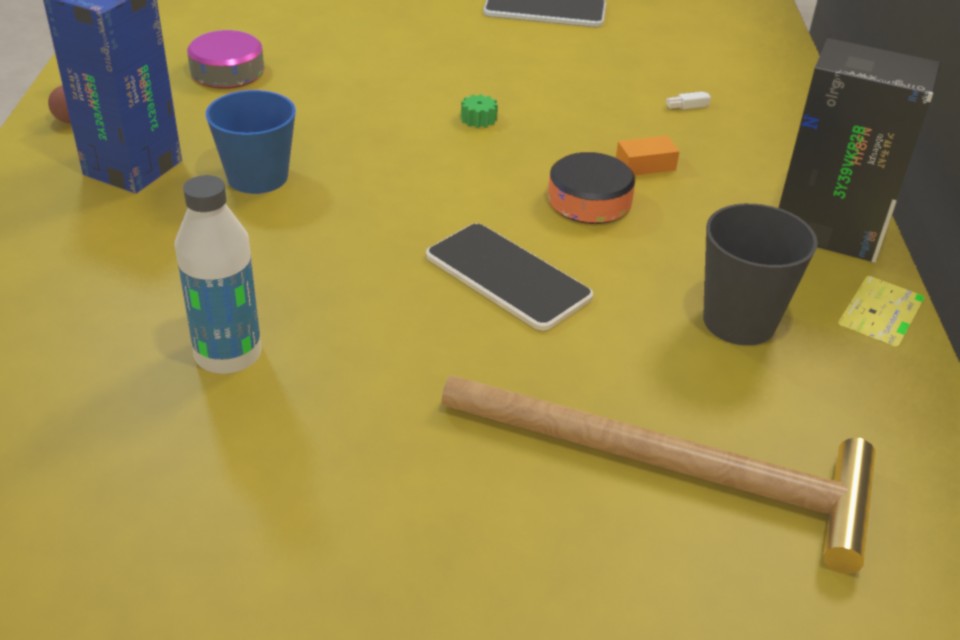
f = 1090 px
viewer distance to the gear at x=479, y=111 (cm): 119
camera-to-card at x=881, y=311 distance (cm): 98
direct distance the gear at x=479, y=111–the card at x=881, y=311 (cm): 47
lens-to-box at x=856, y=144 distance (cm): 98
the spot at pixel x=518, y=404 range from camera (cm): 84
